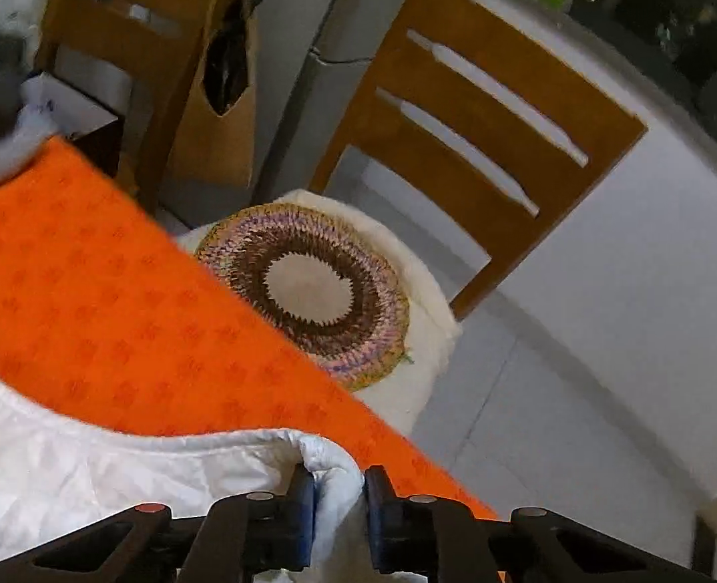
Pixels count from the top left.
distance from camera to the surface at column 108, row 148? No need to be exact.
That's 712mm.
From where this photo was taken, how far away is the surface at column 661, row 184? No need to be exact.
It's about 1197mm away.
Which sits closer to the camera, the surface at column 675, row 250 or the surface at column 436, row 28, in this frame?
The surface at column 436, row 28, I think.
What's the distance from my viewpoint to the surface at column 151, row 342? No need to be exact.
Roughly 216mm.
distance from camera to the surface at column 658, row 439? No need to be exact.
Estimated at 1525mm.
